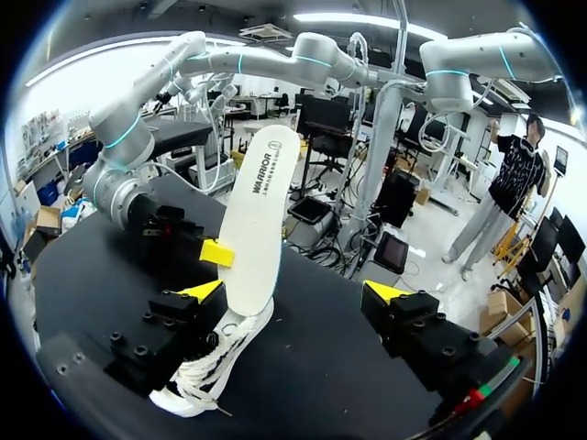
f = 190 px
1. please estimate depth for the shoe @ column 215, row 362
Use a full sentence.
The estimated depth of the shoe @ column 215, row 362 from the camera is 0.140 m.
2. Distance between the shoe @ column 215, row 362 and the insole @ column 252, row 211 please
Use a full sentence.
The insole @ column 252, row 211 lies at a distance from the shoe @ column 215, row 362 of about 0.177 m.
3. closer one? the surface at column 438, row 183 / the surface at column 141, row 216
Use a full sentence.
Comparing how far the surface at column 438, row 183 and the surface at column 141, row 216 are from the camera, the nearer is the surface at column 141, row 216.
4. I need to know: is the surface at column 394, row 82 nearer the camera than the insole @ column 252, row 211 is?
No
